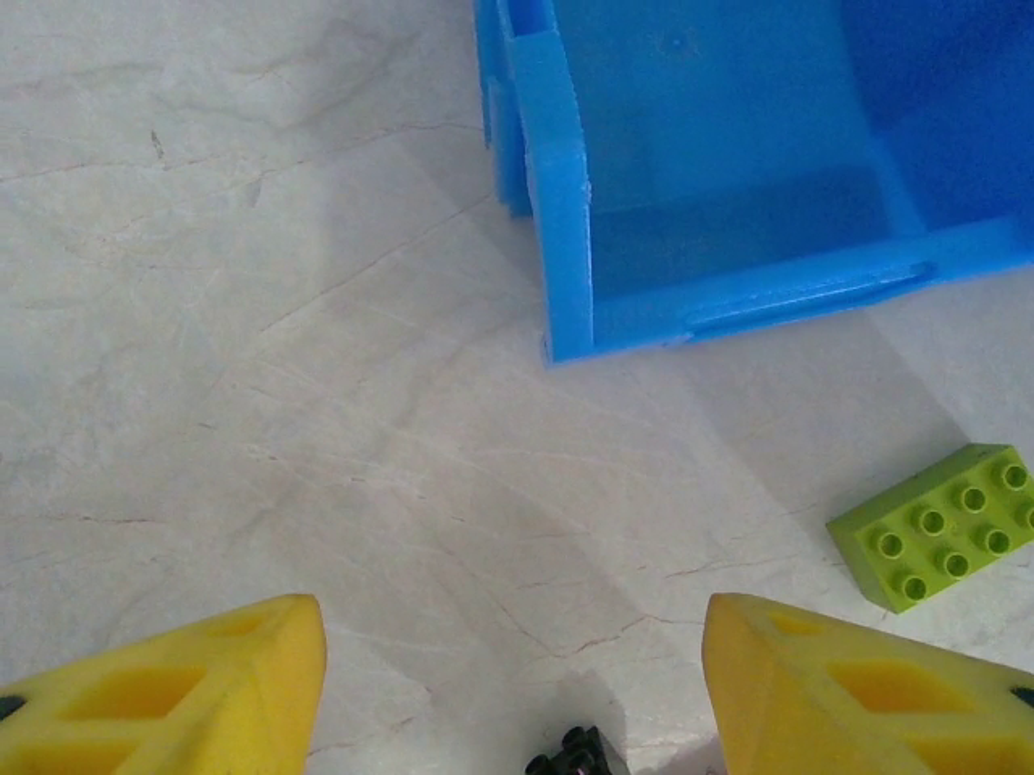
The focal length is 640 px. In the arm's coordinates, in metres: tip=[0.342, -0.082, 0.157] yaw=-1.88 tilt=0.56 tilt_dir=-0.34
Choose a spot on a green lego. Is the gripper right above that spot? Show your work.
Green lego: pixel (960, 515)
Where the gripper would land: (503, 526)
Gap right in the picture ≈ 0.153 m
Gap up in the picture ≈ 0.003 m
Picture right, in the arm's axes = (cos(yaw), sin(yaw)) = (cos(-1.88), sin(-1.88)) = (-0.304, -0.953)
Picture up, in the arm's axes = (-sin(yaw), cos(yaw)) = (0.953, -0.304)
Move = gap right × picture right + gap up × picture up = 0.153 × (-0.304, -0.953) + 0.003 × (0.953, -0.304) = (-0.044, -0.147) m
Target = tip + move = (0.342, -0.082) + (-0.044, -0.147) = (0.298, -0.229) m
Length of the move = √((-0.044)² + (-0.147)²) = 0.153 m
Lined up (within 0.02 m)? 0.153 ≥ 0.02, so no
